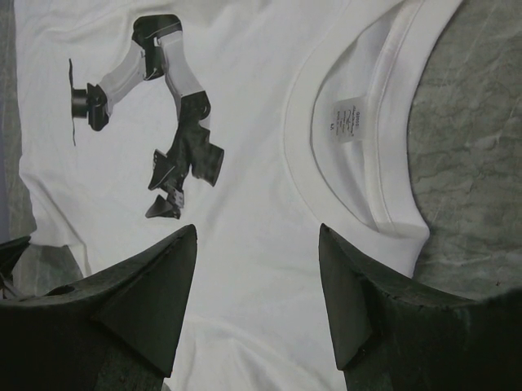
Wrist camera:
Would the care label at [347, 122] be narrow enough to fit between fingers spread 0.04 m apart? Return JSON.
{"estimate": true}
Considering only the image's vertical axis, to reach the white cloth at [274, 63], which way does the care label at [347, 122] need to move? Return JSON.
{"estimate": "up"}
